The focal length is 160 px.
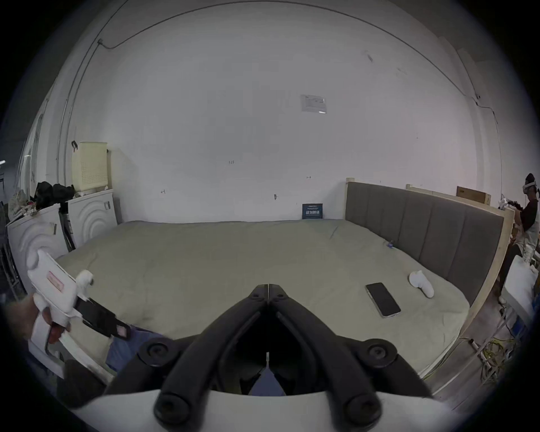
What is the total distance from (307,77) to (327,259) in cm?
141.0

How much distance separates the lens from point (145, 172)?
1.130m

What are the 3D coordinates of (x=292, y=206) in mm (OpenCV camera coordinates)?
(179, -82, 1272)

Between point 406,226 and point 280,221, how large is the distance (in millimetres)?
848

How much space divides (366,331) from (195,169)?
1.381m

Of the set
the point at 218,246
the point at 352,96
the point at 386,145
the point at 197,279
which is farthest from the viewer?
the point at 386,145

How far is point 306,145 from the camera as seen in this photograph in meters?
1.159

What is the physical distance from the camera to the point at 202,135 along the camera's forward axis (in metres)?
1.098

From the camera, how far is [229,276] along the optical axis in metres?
0.538

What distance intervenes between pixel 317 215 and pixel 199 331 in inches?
46.73

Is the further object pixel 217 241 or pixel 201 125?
pixel 201 125

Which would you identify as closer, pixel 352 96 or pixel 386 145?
pixel 352 96

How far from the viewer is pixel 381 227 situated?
2.441ft

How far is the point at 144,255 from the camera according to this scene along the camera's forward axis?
616 mm

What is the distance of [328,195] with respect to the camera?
1264 millimetres

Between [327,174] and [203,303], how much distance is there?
3.984 feet

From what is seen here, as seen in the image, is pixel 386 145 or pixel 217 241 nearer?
pixel 217 241

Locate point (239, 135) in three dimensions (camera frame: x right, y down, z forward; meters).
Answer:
(-0.237, -0.620, 1.119)

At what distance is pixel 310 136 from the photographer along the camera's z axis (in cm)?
114.2

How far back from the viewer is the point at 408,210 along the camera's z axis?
54.9cm

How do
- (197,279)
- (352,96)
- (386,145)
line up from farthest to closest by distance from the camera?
(386,145)
(352,96)
(197,279)

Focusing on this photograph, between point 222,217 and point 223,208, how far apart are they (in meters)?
0.076

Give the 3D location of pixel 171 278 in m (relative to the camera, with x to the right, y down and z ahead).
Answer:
(-0.360, 0.226, 0.489)
